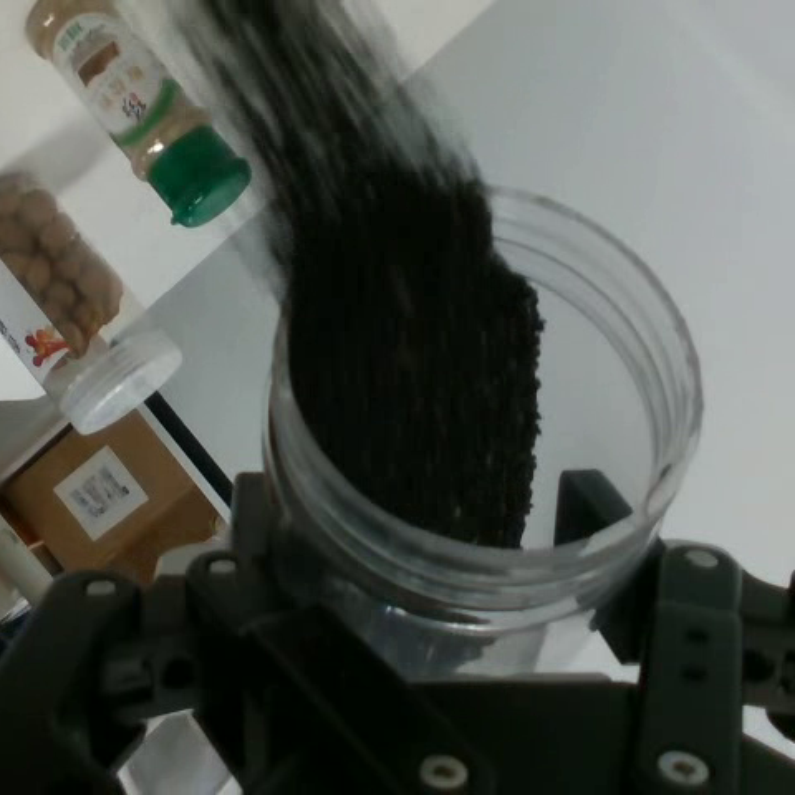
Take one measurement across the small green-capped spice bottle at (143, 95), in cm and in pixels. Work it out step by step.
Actual size ~ 3.3 cm
Edge pixels: (104, 127), (170, 74)
Size in the image = sqrt((170 - 104)**2 + (127 - 74)**2) = 85 px
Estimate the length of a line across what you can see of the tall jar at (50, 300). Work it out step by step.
Actual size ~ 6.0 cm
Edge pixels: (4, 338), (102, 259)
Size in the image = sqrt((102 - 4)**2 + (338 - 259)**2) = 126 px
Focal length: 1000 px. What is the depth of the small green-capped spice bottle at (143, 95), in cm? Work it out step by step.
Distance = focal length * actual size / size in the image = 1000 * 3.3 / 85 = 38.8 cm
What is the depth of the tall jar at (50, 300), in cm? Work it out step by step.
Distance = focal length * actual size / size in the image = 1000 * 6.0 / 126 = 47.6 cm
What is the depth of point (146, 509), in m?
1.352
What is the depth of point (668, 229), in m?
0.916
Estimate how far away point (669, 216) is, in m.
0.915
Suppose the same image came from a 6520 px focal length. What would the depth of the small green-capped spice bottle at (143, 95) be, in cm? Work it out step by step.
Distance = focal length * actual size / size in the image = 6520 * 3.3 / 85 = 253.1 cm
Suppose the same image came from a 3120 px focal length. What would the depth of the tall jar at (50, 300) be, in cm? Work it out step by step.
Distance = focal length * actual size / size in the image = 3120 * 6.0 / 126 = 148.6 cm
